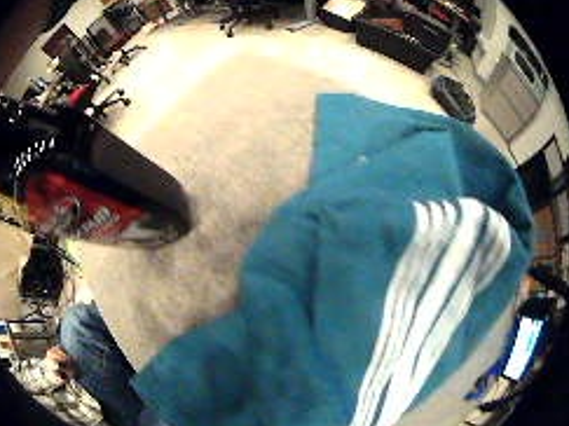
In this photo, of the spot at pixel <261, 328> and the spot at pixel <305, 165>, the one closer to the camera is the spot at pixel <261, 328>.
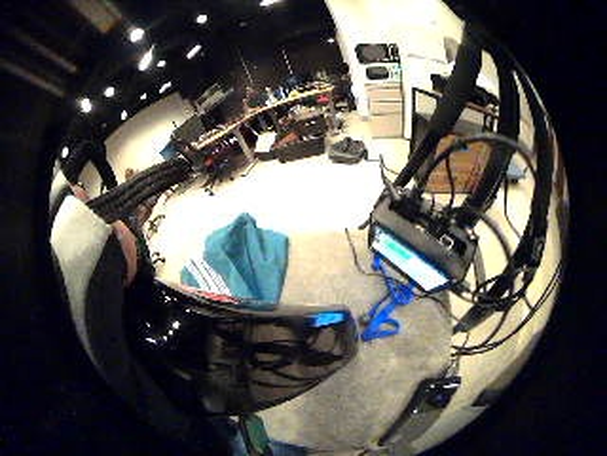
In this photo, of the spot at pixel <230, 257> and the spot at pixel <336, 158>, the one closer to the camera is the spot at pixel <230, 257>.
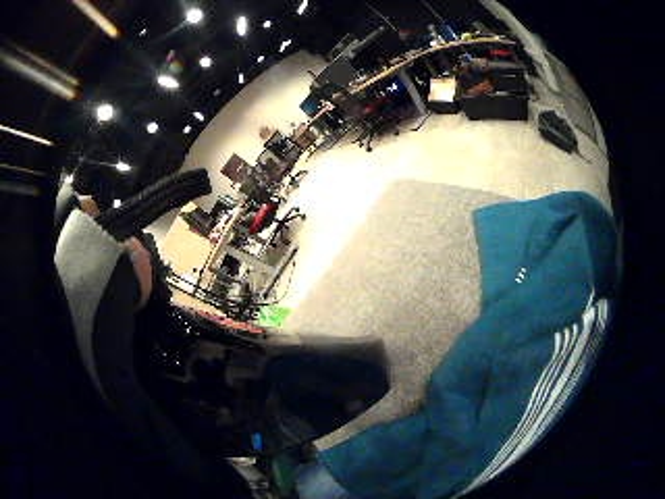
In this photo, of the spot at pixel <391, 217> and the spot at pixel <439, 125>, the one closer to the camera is the spot at pixel <391, 217>.
